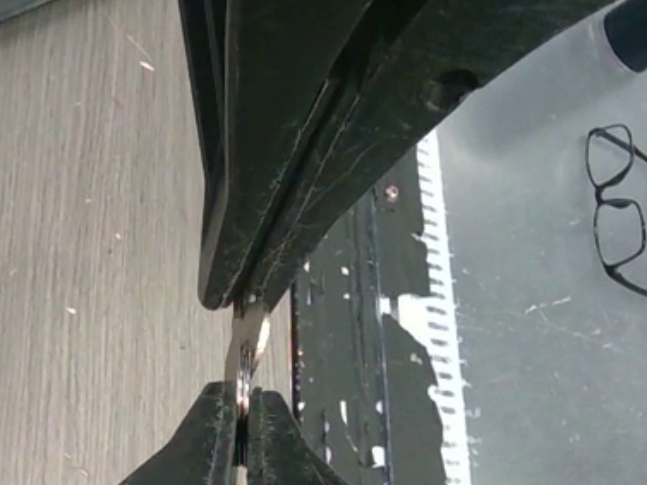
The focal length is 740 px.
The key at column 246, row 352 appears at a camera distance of 15 cm.
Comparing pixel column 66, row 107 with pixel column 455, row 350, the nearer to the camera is pixel column 66, row 107.
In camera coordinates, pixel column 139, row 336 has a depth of 37 cm.
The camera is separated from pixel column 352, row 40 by 12 cm.
